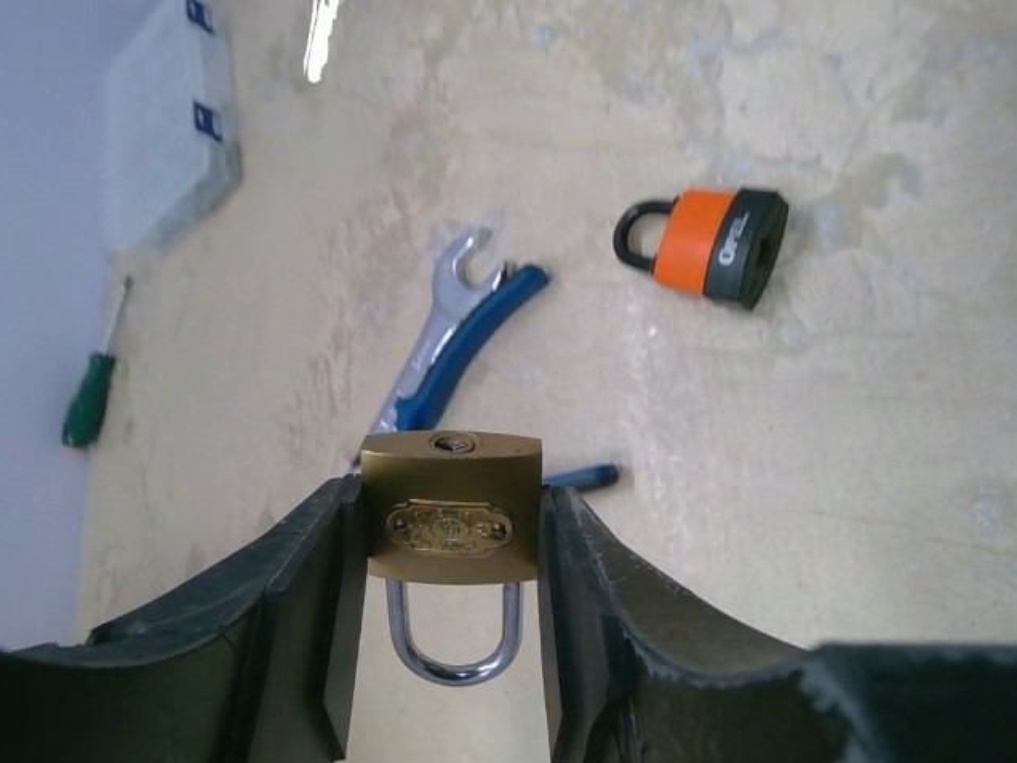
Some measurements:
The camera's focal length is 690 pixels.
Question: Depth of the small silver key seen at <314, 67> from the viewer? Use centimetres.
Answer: About 50.5 cm

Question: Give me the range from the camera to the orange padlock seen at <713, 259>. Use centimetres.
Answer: About 26.8 cm

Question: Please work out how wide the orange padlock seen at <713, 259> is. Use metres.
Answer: About 0.042 m

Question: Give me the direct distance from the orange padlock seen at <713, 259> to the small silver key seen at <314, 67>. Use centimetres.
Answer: About 37.3 cm

